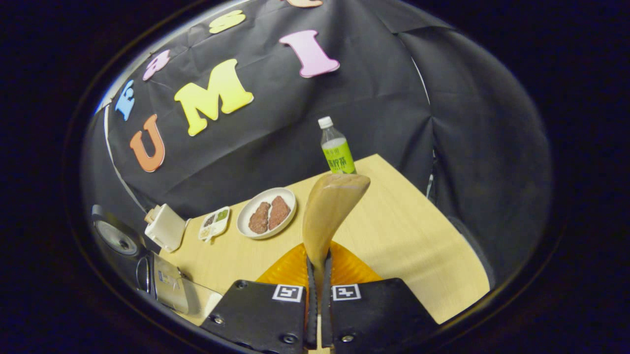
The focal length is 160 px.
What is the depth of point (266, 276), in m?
0.080
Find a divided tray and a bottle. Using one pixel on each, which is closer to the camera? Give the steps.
Divided tray: pixel (214, 224), depth ≈ 45.8 cm
Bottle: pixel (336, 147), depth ≈ 32.6 cm
Compare the depths: 32.6 < 45.8
Answer: bottle
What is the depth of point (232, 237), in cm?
39.5
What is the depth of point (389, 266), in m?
0.201
